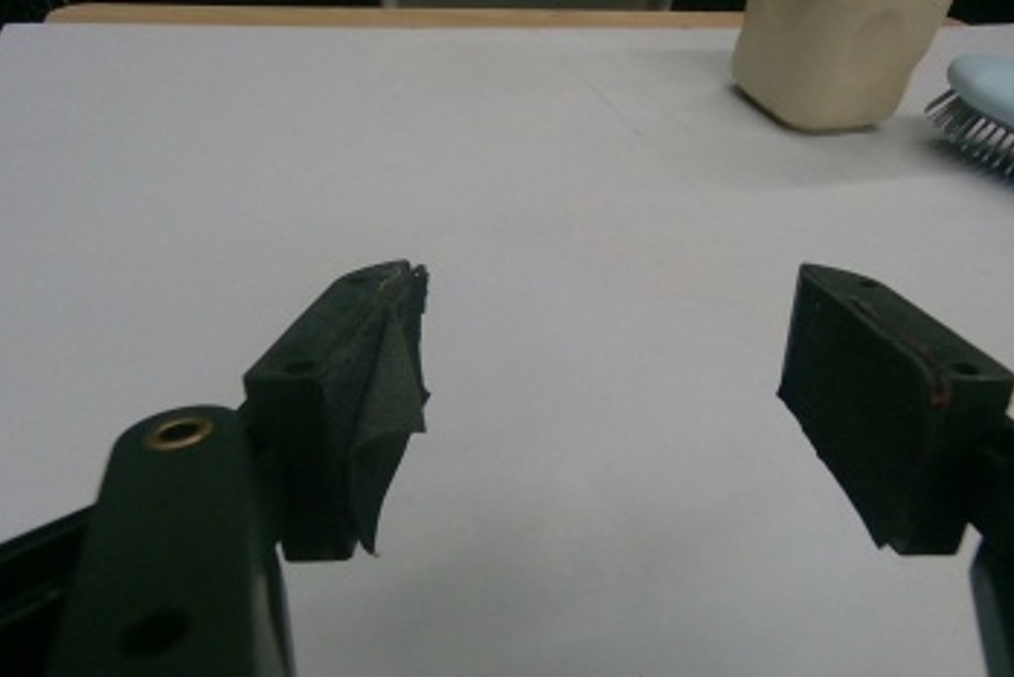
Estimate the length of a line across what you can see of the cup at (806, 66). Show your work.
True span ~ 9.7 cm
Endpoints: (733, 66), (916, 66)
Span in the image = 916 - 733 = 183 px
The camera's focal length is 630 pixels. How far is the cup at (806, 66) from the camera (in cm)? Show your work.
Depth = focal length * true span / span in the image = 630 * 9.7 / 183 = 33.4 cm
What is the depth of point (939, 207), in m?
0.311
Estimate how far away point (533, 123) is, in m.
0.314
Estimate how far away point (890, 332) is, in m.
0.085
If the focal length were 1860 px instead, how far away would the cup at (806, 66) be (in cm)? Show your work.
Depth = focal length * true span / span in the image = 1860 * 9.7 / 183 = 98.6 cm
